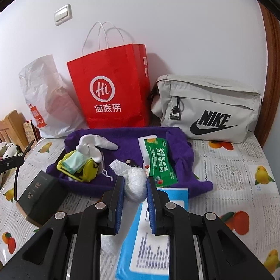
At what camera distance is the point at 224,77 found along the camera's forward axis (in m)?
0.363

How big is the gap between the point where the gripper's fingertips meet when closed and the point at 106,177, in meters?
0.191

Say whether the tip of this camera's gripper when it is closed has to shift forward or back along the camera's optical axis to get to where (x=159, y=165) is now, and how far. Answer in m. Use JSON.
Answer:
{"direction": "forward", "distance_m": 0.147}

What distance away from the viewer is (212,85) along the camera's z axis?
0.972ft

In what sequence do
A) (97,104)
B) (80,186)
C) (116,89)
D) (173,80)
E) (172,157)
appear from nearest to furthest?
(80,186) < (172,157) < (173,80) < (116,89) < (97,104)

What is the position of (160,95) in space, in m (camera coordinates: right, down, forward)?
(0.059, -0.127, 0.360)

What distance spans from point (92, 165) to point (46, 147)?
0.980 feet

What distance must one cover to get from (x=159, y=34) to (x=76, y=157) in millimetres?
447

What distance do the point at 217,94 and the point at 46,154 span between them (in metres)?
0.591

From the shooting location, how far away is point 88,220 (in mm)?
58

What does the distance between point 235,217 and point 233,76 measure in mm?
441

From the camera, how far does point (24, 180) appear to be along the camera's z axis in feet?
1.007

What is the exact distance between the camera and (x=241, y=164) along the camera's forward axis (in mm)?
277

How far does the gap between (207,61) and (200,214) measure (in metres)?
0.446

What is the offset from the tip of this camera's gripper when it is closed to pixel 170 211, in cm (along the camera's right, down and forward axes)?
(2.2, -0.1, -5.9)

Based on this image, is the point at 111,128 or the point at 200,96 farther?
the point at 111,128

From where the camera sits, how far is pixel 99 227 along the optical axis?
0.059 meters

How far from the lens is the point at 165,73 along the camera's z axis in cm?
41.4

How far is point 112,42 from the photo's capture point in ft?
1.218

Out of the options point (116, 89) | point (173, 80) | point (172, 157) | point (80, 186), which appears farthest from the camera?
point (116, 89)

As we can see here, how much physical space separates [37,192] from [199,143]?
0.439m

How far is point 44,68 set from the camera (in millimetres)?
300

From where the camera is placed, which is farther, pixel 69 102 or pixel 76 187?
pixel 69 102

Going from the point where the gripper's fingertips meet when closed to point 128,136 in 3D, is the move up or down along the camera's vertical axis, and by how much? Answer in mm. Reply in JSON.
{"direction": "up", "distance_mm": 52}

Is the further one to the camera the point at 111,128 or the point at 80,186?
the point at 111,128

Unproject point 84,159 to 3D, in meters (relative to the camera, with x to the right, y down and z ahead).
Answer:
(-0.130, 0.044, 0.288)

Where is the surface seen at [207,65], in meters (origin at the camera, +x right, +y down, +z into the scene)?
(0.231, -0.256, 0.357)
